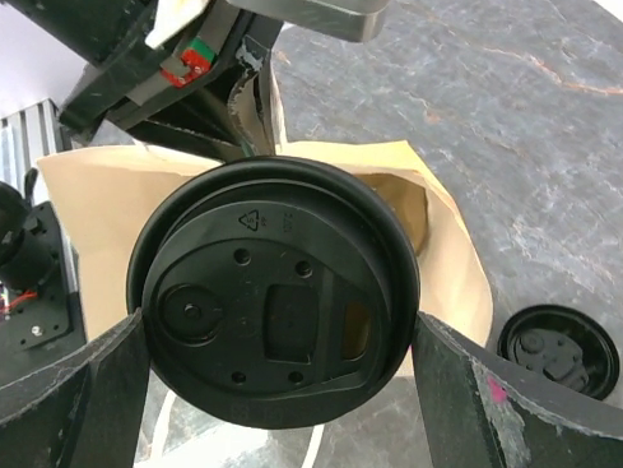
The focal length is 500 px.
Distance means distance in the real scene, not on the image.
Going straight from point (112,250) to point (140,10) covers 17.9 cm.
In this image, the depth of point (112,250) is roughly 30.0 cm.
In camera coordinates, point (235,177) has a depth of 14.3 cm.
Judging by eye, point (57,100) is 76.9 cm from the camera.
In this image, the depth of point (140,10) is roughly 15.6 cm.
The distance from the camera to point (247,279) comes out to 13.8 cm.
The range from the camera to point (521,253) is 49.4 cm.
